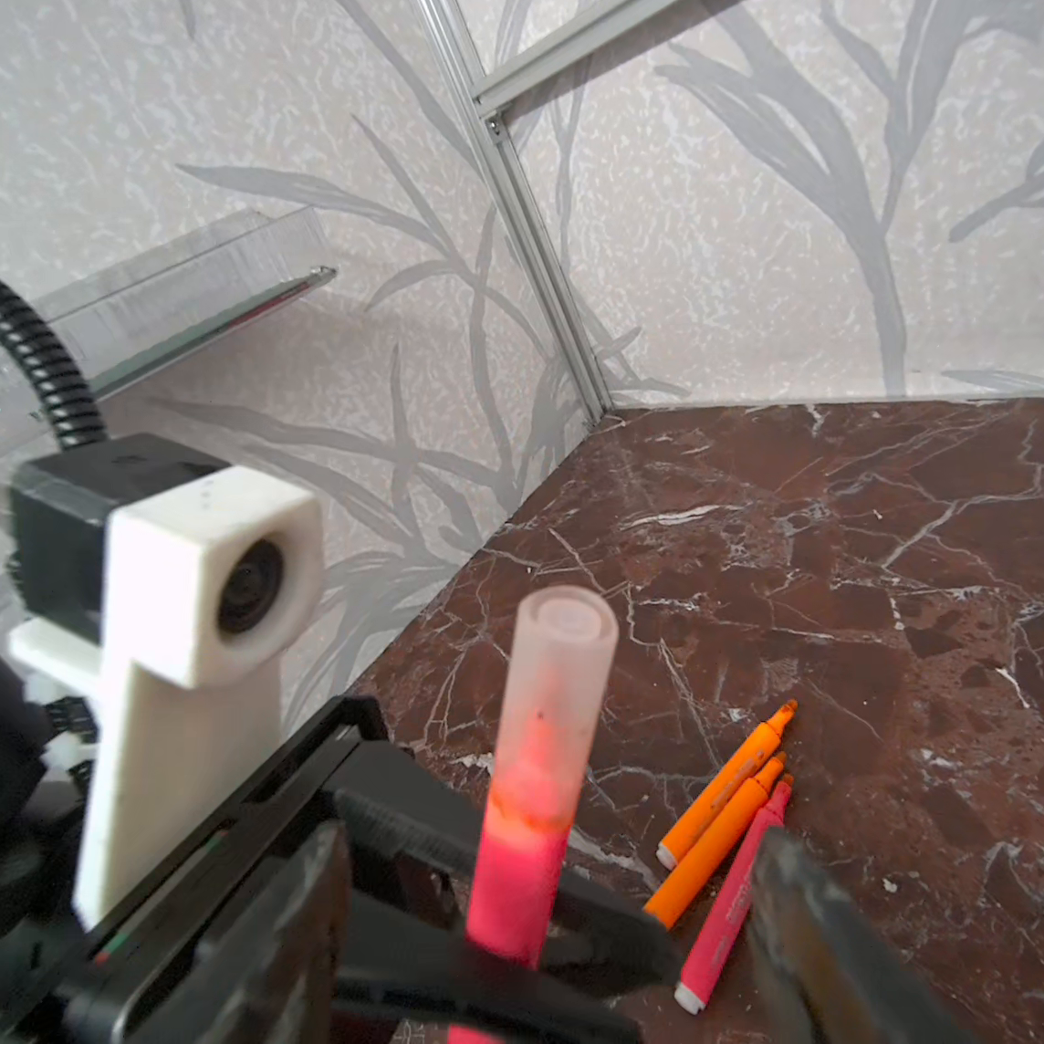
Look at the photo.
<question>Cutting the photo along a vertical line between the pink-red pen near [731, 905] and the translucent cap near [556, 680], which half, left or right, would the translucent cap near [556, 680] end up in?
(A) left (B) right</question>
<answer>(A)</answer>
<question>If the photo were rotated 180 degrees, would the pink-red pen near [731, 905] be to the left or right of the translucent cap near [556, 680]?
(A) right (B) left</question>
<answer>(B)</answer>
<question>Which wording, farther from or closer to, turns 'the pink-red pen near [731, 905] is ___ the lens than the translucent cap near [556, 680]' into a correct statement?
(A) closer to (B) farther from</question>
<answer>(B)</answer>
<question>When rendering a z-buffer whose values increase with distance from the camera, which has the smaller value, the pink-red pen near [731, 905] or the translucent cap near [556, 680]?
(A) the pink-red pen (B) the translucent cap</question>
<answer>(B)</answer>
<question>Ranking the objects by how close they appear to the image's bottom edge, closest first, does the pink-red pen near [731, 905] rank above the translucent cap near [556, 680]?
(A) yes (B) no</question>
<answer>(A)</answer>
